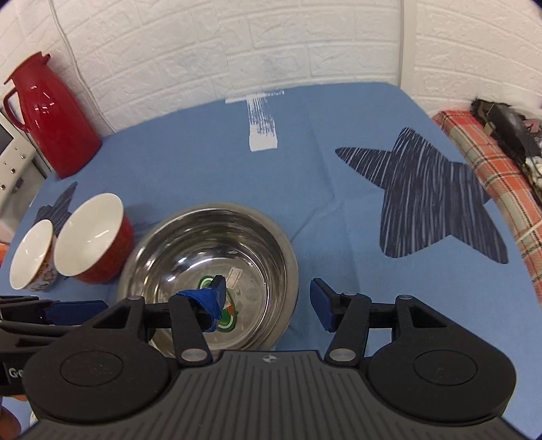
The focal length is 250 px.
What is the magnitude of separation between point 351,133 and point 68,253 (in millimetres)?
395

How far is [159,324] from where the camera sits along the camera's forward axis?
8.5 centimetres

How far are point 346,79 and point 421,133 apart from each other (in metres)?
0.220

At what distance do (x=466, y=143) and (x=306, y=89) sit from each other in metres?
0.366

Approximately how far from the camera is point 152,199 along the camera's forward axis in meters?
0.309

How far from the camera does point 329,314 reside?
9.3 centimetres

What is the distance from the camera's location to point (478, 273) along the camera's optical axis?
0.572 feet

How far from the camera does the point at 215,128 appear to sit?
0.394 m

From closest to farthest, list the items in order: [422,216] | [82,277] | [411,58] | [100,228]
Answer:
[82,277] < [422,216] < [100,228] < [411,58]

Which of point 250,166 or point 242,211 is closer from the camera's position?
point 242,211

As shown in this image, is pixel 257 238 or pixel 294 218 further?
pixel 294 218

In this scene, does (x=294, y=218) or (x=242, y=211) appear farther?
(x=294, y=218)

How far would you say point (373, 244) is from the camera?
0.217 m

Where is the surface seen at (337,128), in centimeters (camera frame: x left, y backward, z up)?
(-9.7, -33.7, 13.1)

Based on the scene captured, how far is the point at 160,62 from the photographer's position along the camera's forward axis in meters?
0.392

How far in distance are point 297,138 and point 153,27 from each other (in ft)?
1.165

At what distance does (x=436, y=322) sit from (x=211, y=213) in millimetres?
183

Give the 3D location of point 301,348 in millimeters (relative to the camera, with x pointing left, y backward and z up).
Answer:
(-24, -174, -97)

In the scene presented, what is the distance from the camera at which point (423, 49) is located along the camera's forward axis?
0.365 metres

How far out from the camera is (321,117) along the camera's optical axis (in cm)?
36.3

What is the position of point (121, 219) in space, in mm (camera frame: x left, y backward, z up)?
(148, -219, 1)

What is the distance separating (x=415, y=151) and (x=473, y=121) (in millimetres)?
371

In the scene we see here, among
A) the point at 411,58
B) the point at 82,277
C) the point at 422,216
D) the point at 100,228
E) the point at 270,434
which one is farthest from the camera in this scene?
the point at 411,58
